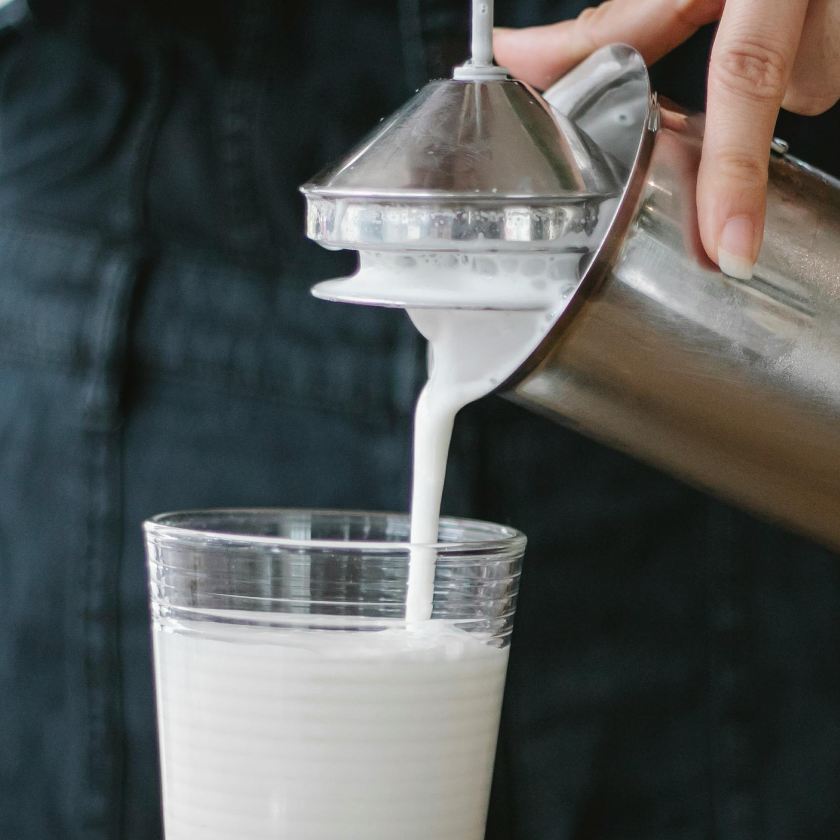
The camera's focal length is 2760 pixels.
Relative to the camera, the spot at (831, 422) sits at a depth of 25.6 in.
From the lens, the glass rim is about 23.7 in away.
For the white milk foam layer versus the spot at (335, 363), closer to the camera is the white milk foam layer.
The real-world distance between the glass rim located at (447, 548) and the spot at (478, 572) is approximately 0.6 in.
